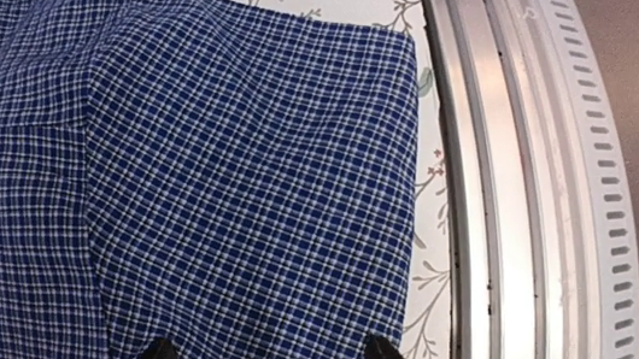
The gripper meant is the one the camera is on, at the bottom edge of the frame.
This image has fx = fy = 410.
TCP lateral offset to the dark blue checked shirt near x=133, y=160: left: 6.4 cm
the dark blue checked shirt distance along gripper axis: 10.0 cm
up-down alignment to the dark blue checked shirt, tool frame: up: 0.3 cm
